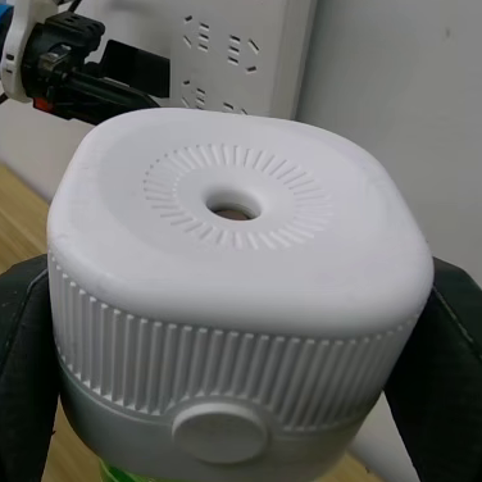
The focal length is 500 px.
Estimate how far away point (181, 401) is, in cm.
6.5
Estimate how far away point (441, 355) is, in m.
0.071
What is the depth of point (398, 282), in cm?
6.4
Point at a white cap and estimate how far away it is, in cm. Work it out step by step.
Location: (228, 348)
Edge pixels: (51, 280), (414, 321)
Apparent size = sqrt((414 - 51)**2 + (321 - 280)**2) = 365 px
Physical size ~ 4.8 cm
Depth = focal length * physical size / apparent size = 500 * 4.8 / 365 = 6.6 cm
